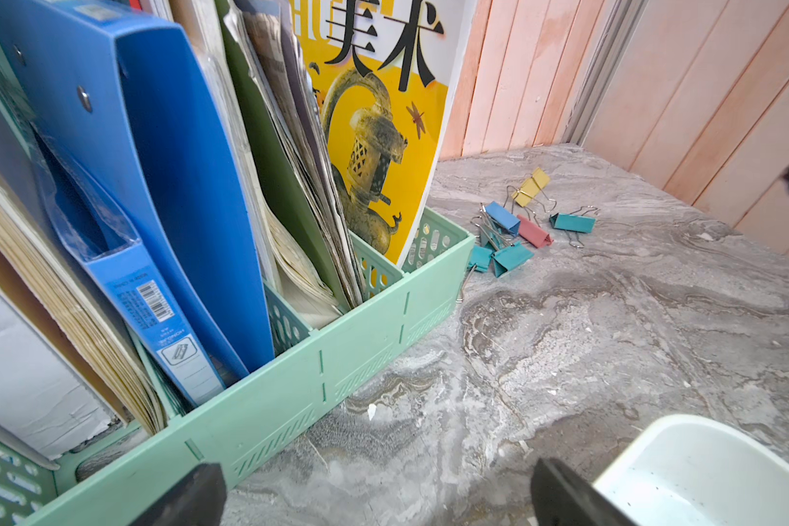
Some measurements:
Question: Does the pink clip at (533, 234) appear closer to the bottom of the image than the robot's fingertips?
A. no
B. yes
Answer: A. no

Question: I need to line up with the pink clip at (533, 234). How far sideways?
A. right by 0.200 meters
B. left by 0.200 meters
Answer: A. right by 0.200 meters

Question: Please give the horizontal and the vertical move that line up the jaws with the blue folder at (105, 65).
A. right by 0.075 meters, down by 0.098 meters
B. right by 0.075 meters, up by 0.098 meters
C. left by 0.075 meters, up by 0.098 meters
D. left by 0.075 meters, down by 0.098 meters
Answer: C. left by 0.075 meters, up by 0.098 meters

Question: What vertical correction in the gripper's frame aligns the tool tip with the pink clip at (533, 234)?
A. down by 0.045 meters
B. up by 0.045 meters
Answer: A. down by 0.045 meters

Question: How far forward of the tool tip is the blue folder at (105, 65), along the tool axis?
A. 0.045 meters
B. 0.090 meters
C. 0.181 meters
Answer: A. 0.045 meters

